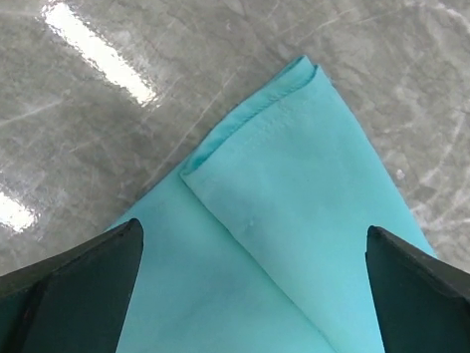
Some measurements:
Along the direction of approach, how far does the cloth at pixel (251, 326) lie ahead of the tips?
Roughly 0.5 inches ahead of the tips.

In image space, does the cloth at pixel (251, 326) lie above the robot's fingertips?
No.

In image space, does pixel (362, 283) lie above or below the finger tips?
In the picture, pixel (362, 283) is below the finger tips.

